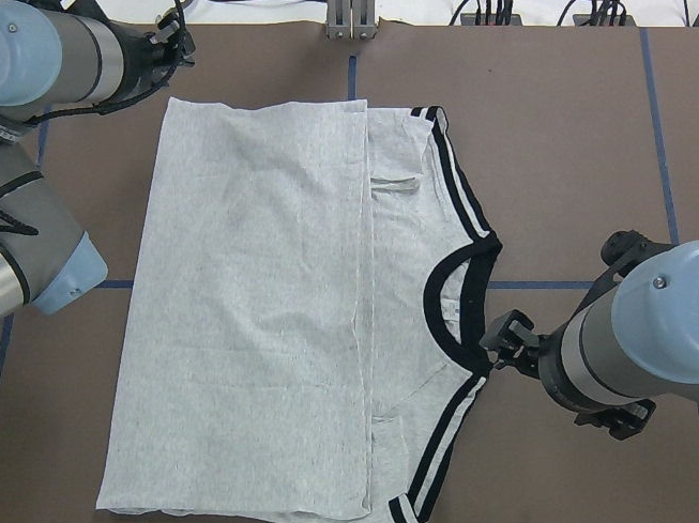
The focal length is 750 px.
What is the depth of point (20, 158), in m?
0.654
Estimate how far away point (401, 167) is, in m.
0.948
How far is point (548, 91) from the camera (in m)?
1.006
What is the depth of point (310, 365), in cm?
85.4
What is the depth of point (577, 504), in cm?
81.0
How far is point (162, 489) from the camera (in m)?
0.794
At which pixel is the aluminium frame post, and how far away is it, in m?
(349, 14), 0.992 m
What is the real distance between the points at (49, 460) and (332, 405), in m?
0.315
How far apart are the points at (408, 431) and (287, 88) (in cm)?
50.5
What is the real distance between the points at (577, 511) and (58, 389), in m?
0.594
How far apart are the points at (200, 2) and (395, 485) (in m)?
0.871
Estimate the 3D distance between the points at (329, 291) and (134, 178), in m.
0.297
